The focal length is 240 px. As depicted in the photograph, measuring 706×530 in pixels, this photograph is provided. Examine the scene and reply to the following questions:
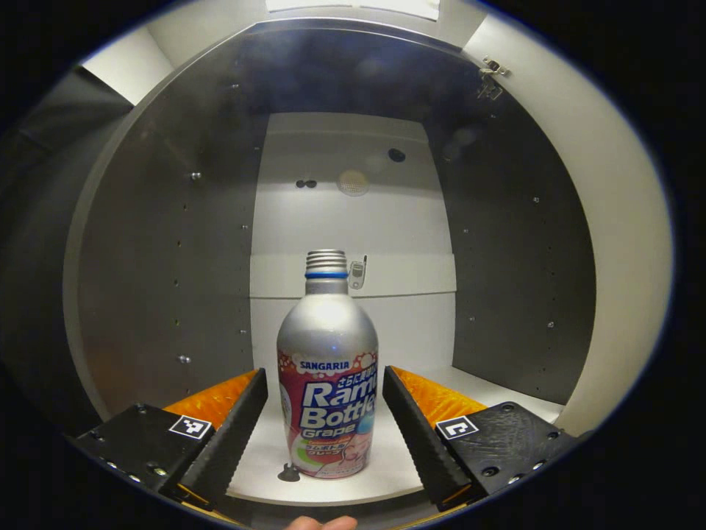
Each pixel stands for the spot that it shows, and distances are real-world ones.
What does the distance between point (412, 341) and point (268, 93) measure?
22.43 inches

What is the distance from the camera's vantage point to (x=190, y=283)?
0.15m

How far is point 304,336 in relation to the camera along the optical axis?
11.4 cm

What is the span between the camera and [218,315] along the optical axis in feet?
0.66

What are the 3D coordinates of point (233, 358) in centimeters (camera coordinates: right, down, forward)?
(-13.3, 12.0, 22.1)

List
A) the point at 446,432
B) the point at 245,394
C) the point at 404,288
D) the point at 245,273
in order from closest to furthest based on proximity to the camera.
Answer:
1. the point at 446,432
2. the point at 245,394
3. the point at 245,273
4. the point at 404,288

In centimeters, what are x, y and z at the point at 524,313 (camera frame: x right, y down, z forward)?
(20.3, 6.2, 21.7)

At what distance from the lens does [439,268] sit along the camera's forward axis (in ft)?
1.20

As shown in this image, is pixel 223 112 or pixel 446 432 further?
pixel 223 112

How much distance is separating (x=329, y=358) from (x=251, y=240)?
26.4 cm

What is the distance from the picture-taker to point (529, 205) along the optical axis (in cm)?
20.7

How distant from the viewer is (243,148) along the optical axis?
0.846 feet

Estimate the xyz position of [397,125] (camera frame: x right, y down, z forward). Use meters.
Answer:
(0.107, -0.353, 0.435)

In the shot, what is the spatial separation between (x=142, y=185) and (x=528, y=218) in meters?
0.35

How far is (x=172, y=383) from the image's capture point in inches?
4.16

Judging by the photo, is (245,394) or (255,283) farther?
(255,283)

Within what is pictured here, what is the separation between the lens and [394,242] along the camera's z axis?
36.1cm

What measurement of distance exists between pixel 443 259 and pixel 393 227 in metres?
0.10

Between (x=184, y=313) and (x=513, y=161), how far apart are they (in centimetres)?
38.5

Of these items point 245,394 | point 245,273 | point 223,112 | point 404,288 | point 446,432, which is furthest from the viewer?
point 404,288

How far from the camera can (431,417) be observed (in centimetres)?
8.3

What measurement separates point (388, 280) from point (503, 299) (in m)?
0.17
